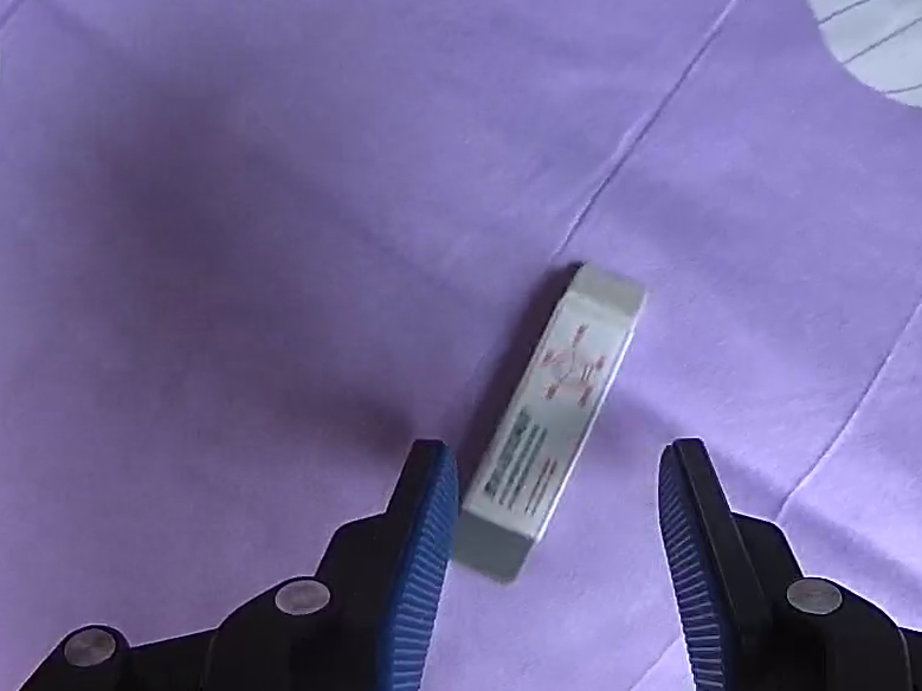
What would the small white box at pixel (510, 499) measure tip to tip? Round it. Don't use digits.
seven centimetres
